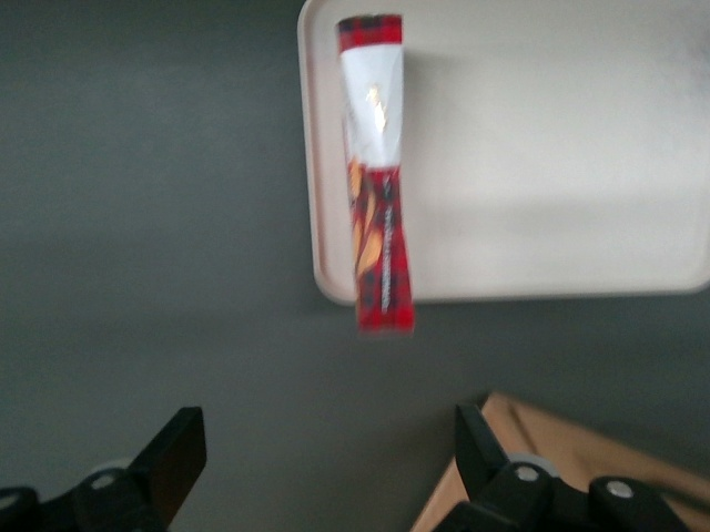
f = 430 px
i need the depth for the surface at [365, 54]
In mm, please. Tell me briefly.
256 mm from the camera.
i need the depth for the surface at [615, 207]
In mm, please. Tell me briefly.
382 mm from the camera.
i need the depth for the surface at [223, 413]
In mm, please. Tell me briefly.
451 mm from the camera.
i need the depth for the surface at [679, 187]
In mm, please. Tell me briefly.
377 mm from the camera.
